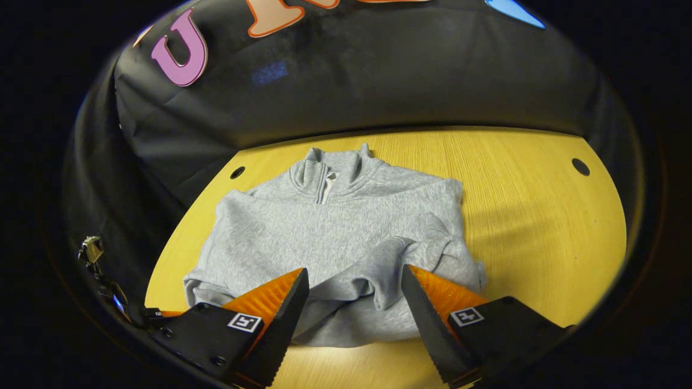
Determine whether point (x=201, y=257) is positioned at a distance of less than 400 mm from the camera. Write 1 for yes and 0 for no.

1

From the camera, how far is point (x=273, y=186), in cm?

Roughly 33.4 cm.

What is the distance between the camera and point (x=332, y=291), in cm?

Roughly 14.3 cm.

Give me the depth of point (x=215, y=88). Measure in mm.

Estimated at 339 mm.

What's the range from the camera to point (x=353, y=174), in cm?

Close to 29.4 cm.

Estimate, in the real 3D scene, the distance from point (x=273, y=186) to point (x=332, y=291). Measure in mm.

roughly 250 mm

